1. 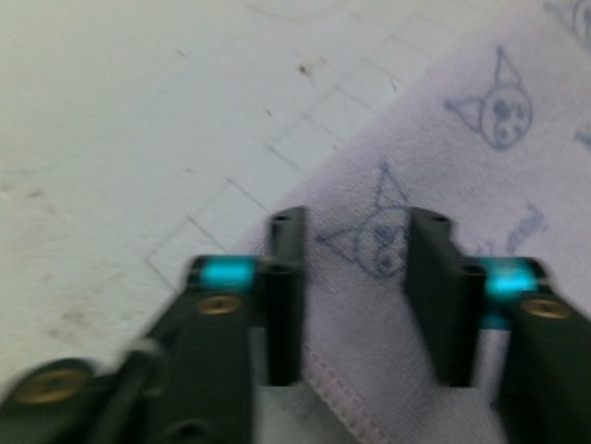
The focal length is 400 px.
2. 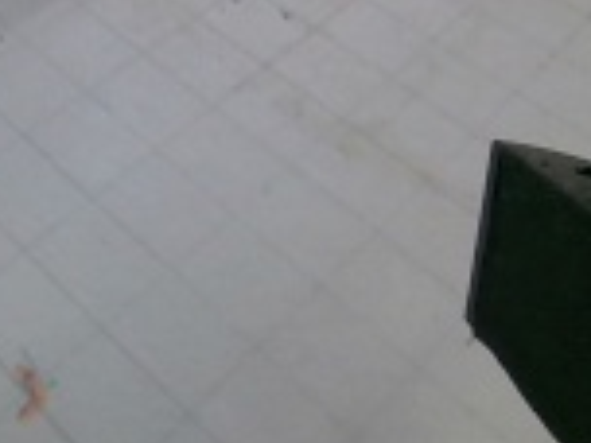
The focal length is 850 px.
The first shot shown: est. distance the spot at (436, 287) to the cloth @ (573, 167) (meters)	0.071
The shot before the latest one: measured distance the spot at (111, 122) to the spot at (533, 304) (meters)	0.161
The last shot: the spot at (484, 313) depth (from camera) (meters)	0.110
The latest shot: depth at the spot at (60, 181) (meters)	0.183
